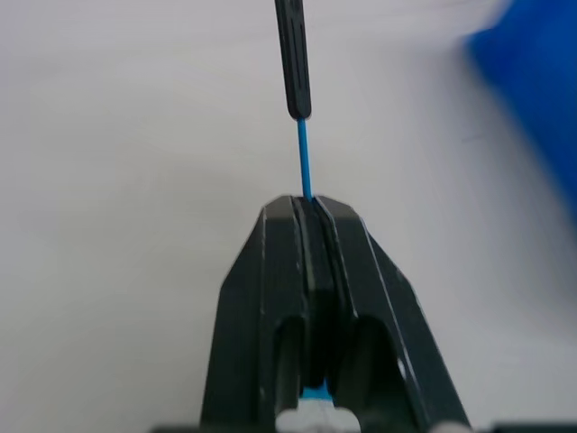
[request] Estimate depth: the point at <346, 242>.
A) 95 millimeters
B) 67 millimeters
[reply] B
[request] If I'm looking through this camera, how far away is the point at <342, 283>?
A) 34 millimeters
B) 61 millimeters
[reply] B
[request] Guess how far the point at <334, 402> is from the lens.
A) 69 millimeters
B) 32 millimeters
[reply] A
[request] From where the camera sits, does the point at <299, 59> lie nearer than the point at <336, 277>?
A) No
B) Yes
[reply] A
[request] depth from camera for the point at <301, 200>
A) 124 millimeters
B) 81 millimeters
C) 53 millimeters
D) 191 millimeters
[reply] B
